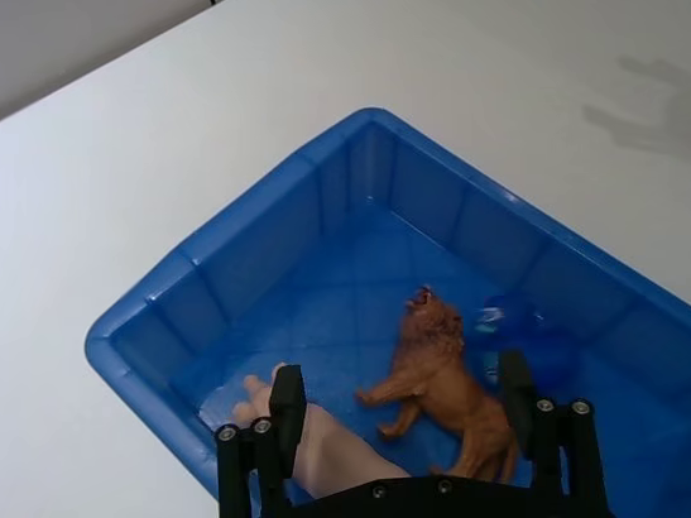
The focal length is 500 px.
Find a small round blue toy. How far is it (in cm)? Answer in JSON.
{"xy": [507, 322], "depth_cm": 25.5}
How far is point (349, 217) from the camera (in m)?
0.304
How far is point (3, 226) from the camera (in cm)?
29.5
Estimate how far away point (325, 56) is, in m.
0.400
